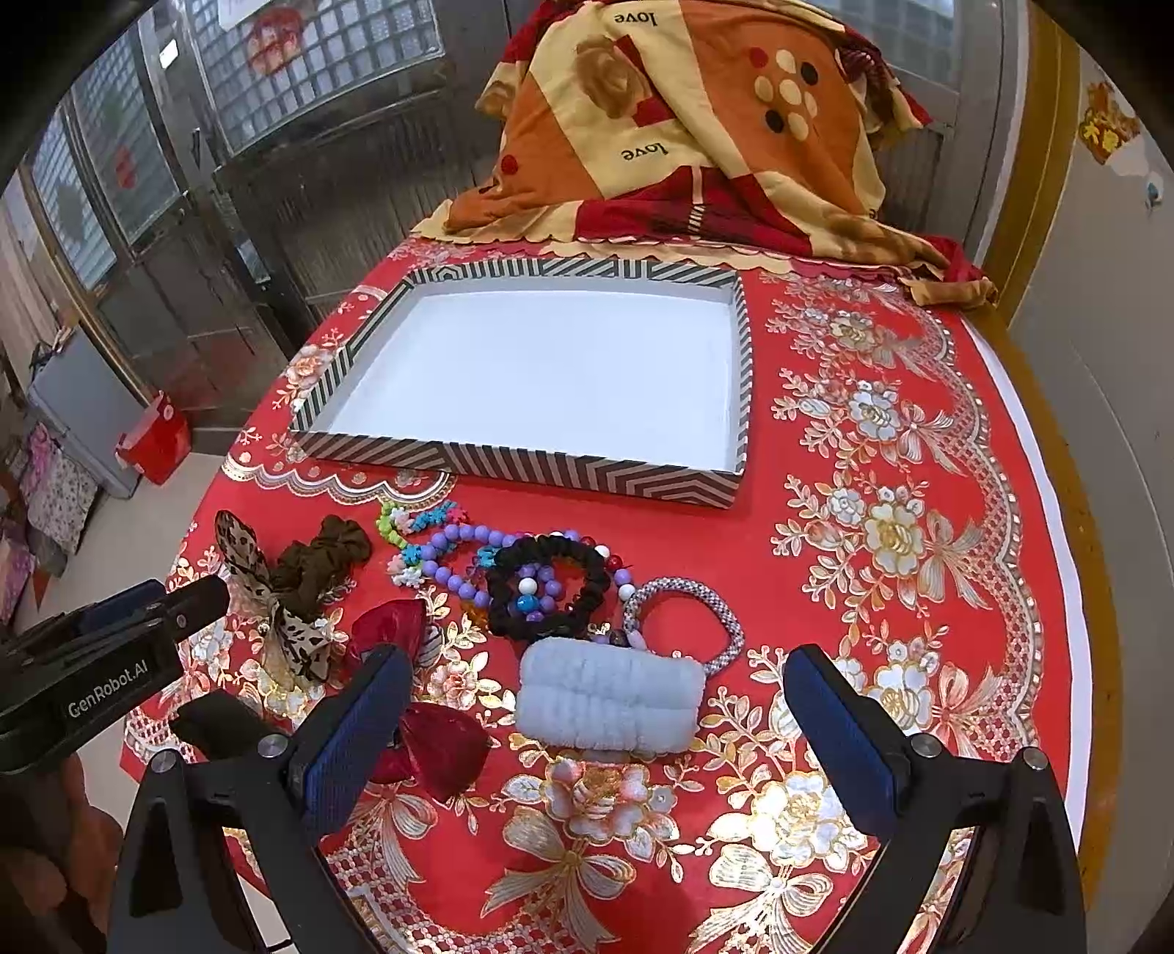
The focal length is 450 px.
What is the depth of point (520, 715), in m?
0.18
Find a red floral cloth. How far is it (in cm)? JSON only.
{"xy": [886, 531], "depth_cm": 24.5}
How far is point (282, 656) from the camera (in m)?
0.22
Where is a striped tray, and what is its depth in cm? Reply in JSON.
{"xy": [637, 478], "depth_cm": 25.2}
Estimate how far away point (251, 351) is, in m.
1.05
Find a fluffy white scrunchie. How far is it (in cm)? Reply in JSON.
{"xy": [585, 693], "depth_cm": 18.1}
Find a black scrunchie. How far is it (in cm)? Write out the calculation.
Position in the image: (569, 621)
Endpoints: (488, 591), (609, 584)
Size in pixels = √((609 - 488)² + (591 - 584)²) = 121 px
Real size ≈ 6.3 cm
Depth = focal length × real size / size in pixels = 450 × 6.3 / 121 = 23.4 cm
